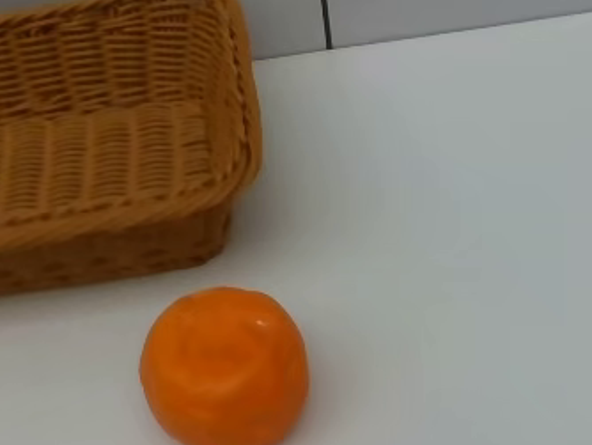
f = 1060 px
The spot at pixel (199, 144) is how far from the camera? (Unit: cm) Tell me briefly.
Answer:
The spot at pixel (199, 144) has a depth from the camera of 61.9cm.
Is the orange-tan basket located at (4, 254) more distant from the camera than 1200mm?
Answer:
Nope
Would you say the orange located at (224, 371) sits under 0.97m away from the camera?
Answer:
Yep
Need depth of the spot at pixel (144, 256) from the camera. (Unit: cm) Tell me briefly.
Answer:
The z-distance from the camera to the spot at pixel (144, 256) is 53.9cm.
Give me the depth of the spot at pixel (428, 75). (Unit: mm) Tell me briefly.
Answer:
The spot at pixel (428, 75) lies at roughly 666mm from the camera.
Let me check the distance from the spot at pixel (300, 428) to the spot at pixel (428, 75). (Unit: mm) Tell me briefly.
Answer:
distance from the spot at pixel (300, 428) to the spot at pixel (428, 75) is roughly 277mm
